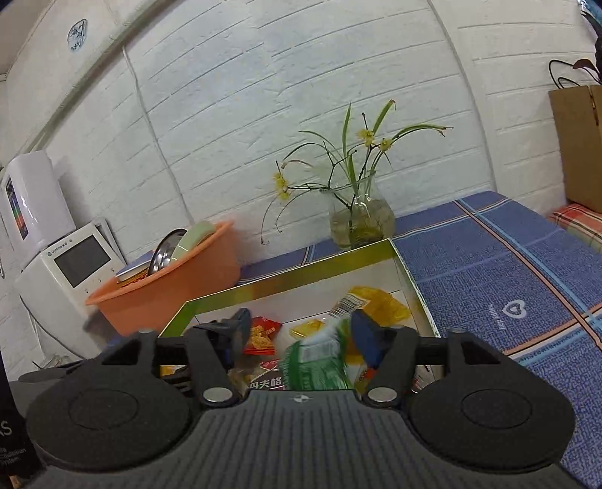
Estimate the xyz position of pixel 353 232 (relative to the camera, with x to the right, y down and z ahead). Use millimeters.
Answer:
(82, -19, 444)

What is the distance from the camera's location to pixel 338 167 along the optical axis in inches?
16.84

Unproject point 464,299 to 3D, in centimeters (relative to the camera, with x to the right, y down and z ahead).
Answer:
(16.7, 5.7, 25.0)

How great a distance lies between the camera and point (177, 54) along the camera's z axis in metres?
0.47

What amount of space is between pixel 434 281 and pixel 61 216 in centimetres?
88.7

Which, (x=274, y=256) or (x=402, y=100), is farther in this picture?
(x=274, y=256)

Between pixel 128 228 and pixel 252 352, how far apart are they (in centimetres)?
61.6

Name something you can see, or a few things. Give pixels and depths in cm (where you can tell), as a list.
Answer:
- blue checked cloth [508,271]: 25.0 cm
- green packet [316,357]

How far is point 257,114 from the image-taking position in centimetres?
50.6

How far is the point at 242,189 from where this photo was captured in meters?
0.57

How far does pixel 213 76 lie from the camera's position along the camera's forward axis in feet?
1.59

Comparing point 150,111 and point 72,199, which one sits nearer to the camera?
point 150,111

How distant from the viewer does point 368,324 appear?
0.360 ft

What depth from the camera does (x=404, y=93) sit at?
1.455 ft

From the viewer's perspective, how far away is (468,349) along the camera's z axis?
0.243 ft

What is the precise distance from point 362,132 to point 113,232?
0.72m

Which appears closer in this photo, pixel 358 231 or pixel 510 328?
pixel 510 328

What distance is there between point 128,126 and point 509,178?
0.88m
